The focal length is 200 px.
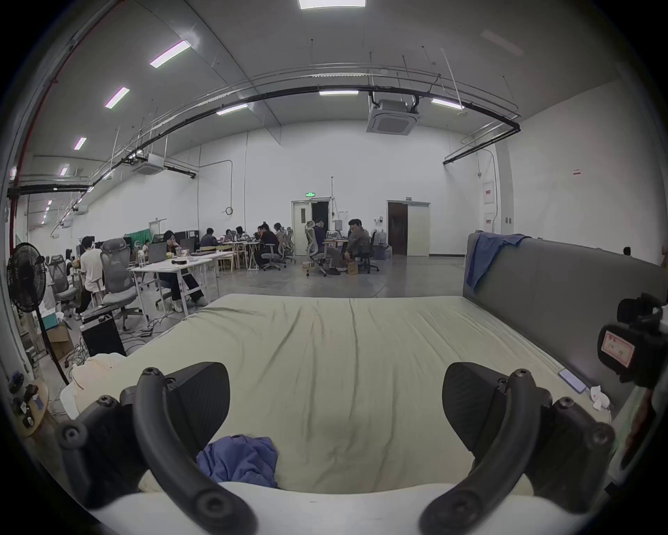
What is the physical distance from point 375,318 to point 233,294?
1173mm

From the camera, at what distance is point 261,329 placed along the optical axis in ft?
3.20

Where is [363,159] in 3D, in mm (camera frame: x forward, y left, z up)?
(6675, -1075, 4062)

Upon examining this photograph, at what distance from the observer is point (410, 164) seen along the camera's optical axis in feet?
21.64

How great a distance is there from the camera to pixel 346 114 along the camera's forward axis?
585.9 cm

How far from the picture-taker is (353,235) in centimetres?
449.9

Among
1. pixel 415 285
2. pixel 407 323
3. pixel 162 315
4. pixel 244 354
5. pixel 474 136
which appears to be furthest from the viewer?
pixel 474 136

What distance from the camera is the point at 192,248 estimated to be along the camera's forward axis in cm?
238.0

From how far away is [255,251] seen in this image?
196.81 inches

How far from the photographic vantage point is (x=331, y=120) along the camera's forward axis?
6.35 meters

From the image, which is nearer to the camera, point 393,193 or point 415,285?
point 415,285

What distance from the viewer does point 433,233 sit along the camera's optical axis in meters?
7.07

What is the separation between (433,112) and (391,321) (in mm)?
7724

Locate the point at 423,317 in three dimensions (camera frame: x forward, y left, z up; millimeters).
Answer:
(1095, -540, -295)

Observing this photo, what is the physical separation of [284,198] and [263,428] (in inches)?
297.50

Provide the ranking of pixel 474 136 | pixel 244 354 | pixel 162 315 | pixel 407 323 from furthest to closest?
pixel 474 136
pixel 162 315
pixel 407 323
pixel 244 354

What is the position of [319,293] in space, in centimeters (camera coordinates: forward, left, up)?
(325.5, 25.0, -41.2)

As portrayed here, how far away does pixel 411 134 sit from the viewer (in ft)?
20.75

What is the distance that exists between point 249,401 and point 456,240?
8.54 meters

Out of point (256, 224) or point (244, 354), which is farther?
point (256, 224)

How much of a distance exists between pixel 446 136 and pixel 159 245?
9620mm

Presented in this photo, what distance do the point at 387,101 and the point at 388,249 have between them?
4.39 metres

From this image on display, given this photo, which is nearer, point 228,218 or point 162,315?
point 162,315
